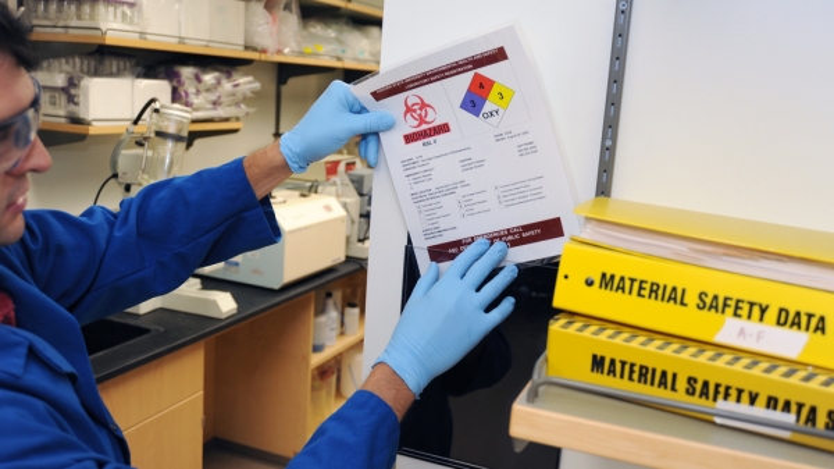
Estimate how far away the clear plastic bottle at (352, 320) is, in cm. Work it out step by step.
Edge pixels: (352, 302), (350, 335)
True size ≈ 15.6 cm
Size in the image = √((352 - 350)² + (335 - 302)²) = 33 px
Focal length ≈ 660 px
Depth = focal length × true size / size in the image = 660 × 15.6 / 33 = 312.0 cm
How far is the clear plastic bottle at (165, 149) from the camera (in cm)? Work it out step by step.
Edge pixels: (172, 103), (159, 180)
True size ≈ 25.0 cm
Size in the image = √((172 - 159)² + (180 - 103)²) = 78 px
Depth = focal length × true size / size in the image = 660 × 25.0 / 78 = 211.5 cm
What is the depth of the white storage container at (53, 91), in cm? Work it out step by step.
Edge pixels: (52, 72), (51, 116)
True size ≈ 13.6 cm
Size in the image = √((52 - 51)² + (116 - 72)²) = 44 px
Depth = focal length × true size / size in the image = 660 × 13.6 / 44 = 204.0 cm
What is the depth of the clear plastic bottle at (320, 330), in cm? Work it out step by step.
Edge pixels: (321, 313), (319, 351)
True size ≈ 16.7 cm
Size in the image = √((321 - 319)² + (351 - 313)²) = 38 px
Depth = focal length × true size / size in the image = 660 × 16.7 / 38 = 290.1 cm
